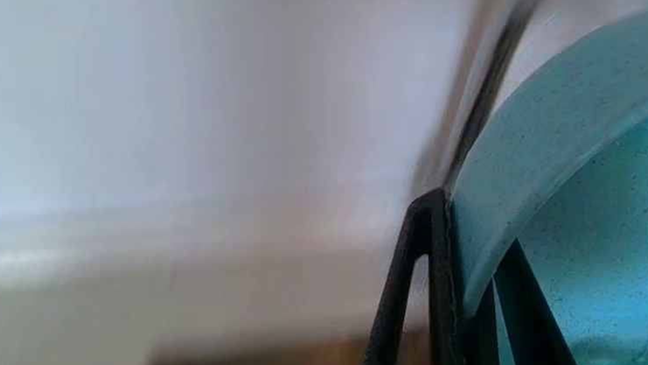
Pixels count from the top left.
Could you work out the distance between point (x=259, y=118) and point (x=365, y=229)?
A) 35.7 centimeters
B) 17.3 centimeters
B
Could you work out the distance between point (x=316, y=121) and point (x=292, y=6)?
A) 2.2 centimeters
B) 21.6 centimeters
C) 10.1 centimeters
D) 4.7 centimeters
C
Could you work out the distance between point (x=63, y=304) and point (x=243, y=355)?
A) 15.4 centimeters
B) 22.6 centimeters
A
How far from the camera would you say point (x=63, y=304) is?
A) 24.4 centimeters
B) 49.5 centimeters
B
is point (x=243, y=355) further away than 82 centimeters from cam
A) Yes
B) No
B
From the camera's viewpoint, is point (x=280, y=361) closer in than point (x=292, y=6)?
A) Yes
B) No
B
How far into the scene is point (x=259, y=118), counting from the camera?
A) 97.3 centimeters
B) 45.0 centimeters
B
